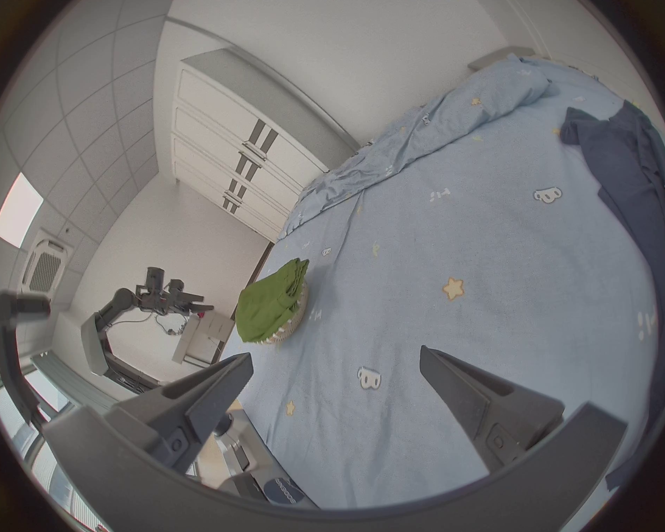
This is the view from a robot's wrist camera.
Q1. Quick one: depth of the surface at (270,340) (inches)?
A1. 18.0 inches

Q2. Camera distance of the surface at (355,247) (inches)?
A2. 20.4 inches

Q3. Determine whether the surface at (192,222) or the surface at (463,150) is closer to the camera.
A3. The surface at (463,150)

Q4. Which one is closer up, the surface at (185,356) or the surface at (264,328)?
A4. The surface at (264,328)

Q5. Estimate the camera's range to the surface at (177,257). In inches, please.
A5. 87.6 inches

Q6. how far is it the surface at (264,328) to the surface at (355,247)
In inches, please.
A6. 13.3 inches

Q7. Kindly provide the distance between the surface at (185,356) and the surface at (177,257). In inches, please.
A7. 65.0 inches

